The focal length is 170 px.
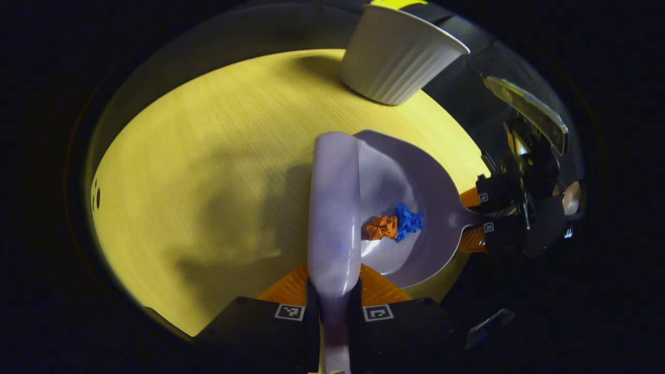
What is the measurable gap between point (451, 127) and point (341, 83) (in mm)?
259

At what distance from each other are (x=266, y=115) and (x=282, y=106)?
0.104ft

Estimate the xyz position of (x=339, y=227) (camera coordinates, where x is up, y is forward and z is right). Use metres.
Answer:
(-0.028, 0.109, 0.005)

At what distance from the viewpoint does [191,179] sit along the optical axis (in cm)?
16.3

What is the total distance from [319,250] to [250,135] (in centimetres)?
18.9

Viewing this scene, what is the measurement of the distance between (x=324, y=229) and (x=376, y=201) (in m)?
0.099

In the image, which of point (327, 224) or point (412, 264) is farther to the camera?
point (412, 264)

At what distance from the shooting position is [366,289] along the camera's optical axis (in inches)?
3.67

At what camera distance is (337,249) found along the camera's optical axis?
0.104 m

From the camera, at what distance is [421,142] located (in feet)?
0.786

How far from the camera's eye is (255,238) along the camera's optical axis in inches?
6.47

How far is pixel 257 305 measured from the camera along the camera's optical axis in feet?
0.204

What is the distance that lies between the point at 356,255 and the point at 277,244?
99 mm

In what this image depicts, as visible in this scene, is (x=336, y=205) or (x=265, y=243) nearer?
(x=336, y=205)

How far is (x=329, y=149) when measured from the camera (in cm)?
12.9

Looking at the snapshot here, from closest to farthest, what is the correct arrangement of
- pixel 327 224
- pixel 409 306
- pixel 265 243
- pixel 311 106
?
pixel 409 306 → pixel 327 224 → pixel 265 243 → pixel 311 106

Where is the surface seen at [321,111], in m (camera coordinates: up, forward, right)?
(0.138, 0.229, -0.017)

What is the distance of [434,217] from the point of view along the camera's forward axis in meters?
0.191

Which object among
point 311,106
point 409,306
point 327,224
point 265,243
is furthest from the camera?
point 311,106

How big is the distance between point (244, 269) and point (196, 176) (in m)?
0.149

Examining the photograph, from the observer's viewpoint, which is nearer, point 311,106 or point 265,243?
point 265,243

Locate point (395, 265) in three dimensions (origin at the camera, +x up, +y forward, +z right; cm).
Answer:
(-10.5, 17.5, 7.8)

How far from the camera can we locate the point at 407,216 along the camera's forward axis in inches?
7.23
